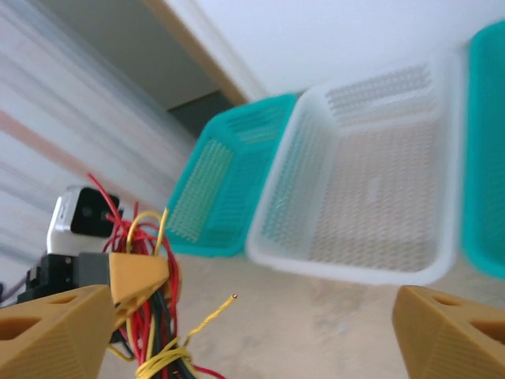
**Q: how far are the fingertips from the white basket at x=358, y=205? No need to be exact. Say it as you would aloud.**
Forty-three centimetres

